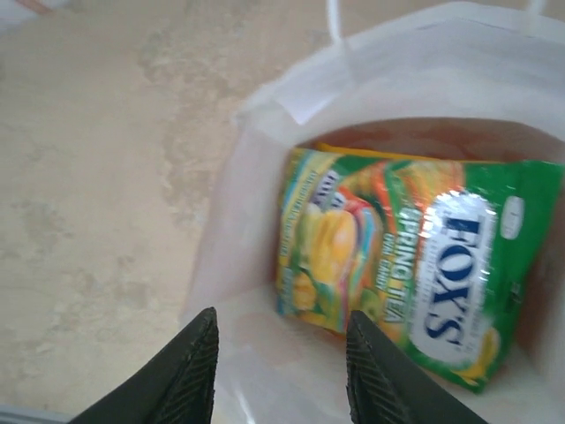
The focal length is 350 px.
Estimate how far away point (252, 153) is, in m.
0.199
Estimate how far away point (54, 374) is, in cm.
59.3
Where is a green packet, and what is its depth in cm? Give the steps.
Location: (425, 245)
Opposite edges: (280, 207), (524, 280)
Size in pixels = √((524 − 280)² + (280 − 207)²) = 255 px
True size ≈ 15.8 cm
Depth = focal length × true size / size in pixels = 350 × 15.8 / 255 = 21.7 cm
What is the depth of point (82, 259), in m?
0.572
